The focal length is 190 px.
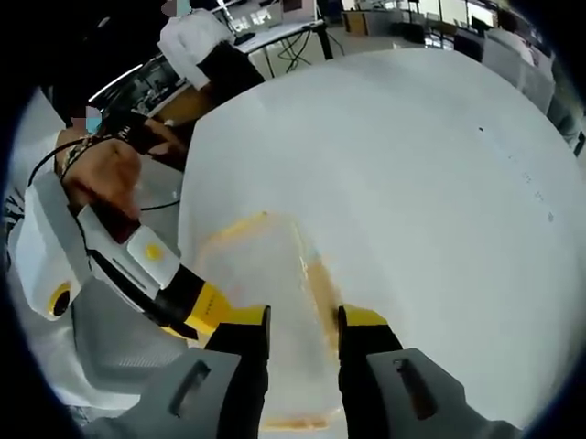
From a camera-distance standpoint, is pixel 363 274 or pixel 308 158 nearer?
pixel 363 274

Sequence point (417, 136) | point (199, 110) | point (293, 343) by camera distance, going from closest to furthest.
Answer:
point (293, 343) < point (417, 136) < point (199, 110)

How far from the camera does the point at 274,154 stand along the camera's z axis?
300mm

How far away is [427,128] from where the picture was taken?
241mm

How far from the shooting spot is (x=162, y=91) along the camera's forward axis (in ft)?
4.669

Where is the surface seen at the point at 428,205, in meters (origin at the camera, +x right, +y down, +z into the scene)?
(0.151, -0.021, 0.192)

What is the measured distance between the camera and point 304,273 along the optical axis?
203mm

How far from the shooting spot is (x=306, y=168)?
26.6cm

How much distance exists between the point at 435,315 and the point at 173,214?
0.448m

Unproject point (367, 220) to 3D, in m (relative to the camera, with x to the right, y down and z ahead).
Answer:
(0.074, -0.003, 0.208)

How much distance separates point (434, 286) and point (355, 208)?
0.413 ft

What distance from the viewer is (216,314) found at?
8.7 cm

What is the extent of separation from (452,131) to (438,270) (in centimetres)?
24.2

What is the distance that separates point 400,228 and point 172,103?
2049 mm

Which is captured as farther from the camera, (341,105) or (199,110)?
(199,110)

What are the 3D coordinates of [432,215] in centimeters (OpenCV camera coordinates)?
(15.1, -0.9, 18.6)

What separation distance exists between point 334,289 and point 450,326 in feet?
0.443

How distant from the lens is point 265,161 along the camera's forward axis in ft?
0.980

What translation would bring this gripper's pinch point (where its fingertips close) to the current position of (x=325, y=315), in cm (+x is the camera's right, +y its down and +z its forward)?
(1.3, 3.6, 5.0)

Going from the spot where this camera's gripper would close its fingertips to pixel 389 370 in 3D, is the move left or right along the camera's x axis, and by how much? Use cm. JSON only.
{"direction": "right", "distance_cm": 2.0}

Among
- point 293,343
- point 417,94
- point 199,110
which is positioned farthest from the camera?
point 199,110

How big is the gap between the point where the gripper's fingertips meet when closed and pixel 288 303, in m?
0.076

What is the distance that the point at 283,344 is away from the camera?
175 millimetres

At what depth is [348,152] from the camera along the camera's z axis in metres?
0.259

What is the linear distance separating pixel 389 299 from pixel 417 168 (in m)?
0.169

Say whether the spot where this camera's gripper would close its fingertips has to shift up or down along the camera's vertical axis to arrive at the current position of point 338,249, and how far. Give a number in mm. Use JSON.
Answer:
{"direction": "up", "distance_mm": 27}

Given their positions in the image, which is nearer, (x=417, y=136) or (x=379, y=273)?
(x=379, y=273)
